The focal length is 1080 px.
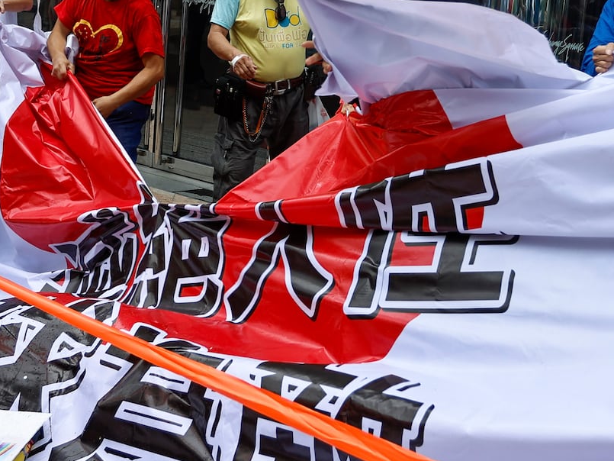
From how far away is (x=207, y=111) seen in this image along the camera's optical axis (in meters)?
7.50

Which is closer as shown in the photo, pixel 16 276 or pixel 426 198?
pixel 426 198

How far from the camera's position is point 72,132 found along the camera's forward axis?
14.9 feet

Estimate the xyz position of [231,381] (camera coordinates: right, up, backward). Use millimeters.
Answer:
(-182, -361, -2618)

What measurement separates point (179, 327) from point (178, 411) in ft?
1.66

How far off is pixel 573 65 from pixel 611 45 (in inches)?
73.5

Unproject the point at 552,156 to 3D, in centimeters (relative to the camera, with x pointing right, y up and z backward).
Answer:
(58, 18, -263)

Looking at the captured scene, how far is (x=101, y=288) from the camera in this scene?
156 inches

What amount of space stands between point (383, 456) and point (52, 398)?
1206 millimetres

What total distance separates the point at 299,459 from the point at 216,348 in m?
0.59

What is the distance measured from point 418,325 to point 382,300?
0.54 ft

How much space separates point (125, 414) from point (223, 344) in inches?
14.5

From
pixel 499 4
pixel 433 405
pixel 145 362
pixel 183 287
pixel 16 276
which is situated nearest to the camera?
pixel 433 405

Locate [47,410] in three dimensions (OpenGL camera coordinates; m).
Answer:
(-0.75, -0.52, -3.11)

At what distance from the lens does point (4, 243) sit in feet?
15.8

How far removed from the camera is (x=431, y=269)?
278 centimetres

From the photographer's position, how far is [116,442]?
2920mm

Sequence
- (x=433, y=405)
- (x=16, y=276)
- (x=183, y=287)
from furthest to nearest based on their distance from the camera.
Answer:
1. (x=16, y=276)
2. (x=183, y=287)
3. (x=433, y=405)

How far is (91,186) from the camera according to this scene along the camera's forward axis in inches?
174

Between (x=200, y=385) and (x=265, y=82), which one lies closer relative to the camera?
(x=200, y=385)

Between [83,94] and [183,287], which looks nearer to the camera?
[183,287]

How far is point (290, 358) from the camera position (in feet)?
9.67

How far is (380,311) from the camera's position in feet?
9.26
